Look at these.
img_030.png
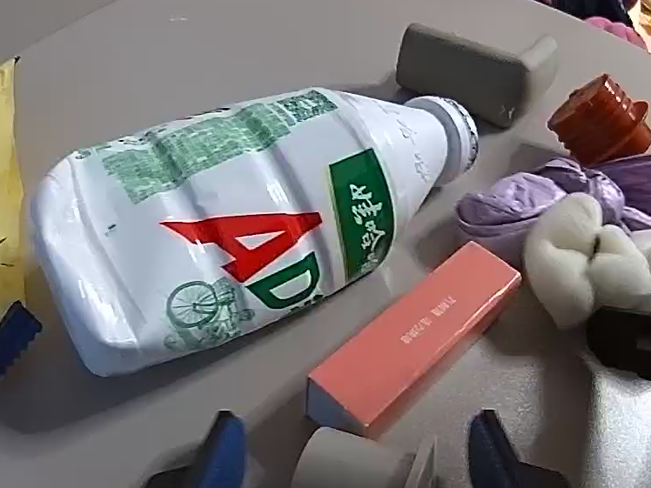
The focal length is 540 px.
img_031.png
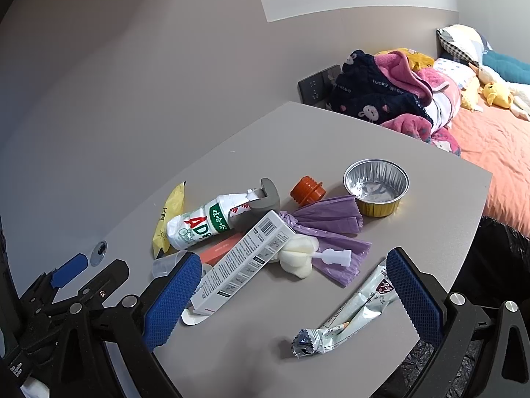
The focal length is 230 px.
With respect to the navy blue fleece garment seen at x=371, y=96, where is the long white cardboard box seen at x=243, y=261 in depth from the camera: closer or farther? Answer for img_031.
closer
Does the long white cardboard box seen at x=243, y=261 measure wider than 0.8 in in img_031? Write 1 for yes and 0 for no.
1
